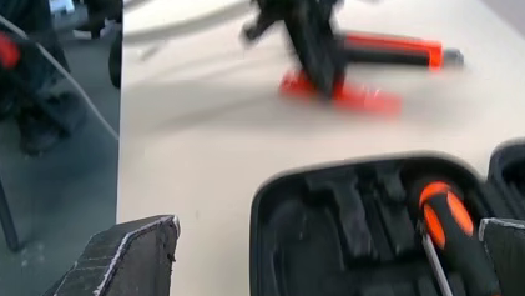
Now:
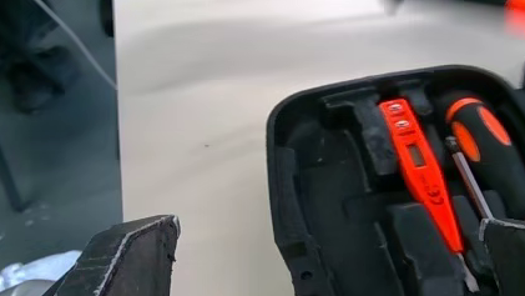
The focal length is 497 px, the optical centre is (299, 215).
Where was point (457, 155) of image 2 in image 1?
[425, 238]
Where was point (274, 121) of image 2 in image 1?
[260, 199]
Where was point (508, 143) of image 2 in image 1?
[471, 229]
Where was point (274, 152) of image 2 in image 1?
[257, 230]
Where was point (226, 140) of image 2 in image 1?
[215, 211]
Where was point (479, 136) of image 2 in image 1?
[446, 220]
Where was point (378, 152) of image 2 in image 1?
[353, 233]
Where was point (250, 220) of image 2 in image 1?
[232, 290]
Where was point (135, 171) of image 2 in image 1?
hidden
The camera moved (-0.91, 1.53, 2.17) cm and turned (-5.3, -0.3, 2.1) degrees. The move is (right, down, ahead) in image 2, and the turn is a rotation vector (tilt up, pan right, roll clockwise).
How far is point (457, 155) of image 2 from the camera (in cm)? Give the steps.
Same point in image 1: (425, 238)
Lens distortion: small
Without the rotation = (425, 238) rotated by (5.3, 0.3, -2.1) degrees = (428, 187)
Parallax in y = 187 − 155 = 32 px
Pixels from centre = 187 − 215 = -28 px
Depth = (focal length × move down − pixels from centre × move ahead) / parallax = (497 × 1.53 − (-28) × 2.17) / 32 = (760.41 − (-60.76)) / 32 = 821.17 / 32 = 25.7 cm
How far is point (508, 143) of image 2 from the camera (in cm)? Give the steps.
Same point in image 1: (471, 229)
Lens distortion: small
Without the rotation = (471, 229) rotated by (5.3, 0.3, -2.1) degrees = (474, 177)
Parallax in x = 474 − 508 = -34 px
Pixels from centre = 474 − 299 = 175 px
Depth = (focal length × move right − pixels from centre × move ahead) / parallax = (497 × (-0.91) − 175 × 2.17) / (-34) = (-452.27 − 379.75) / (-34) = -832.02 / (-34) = 24.5 cm
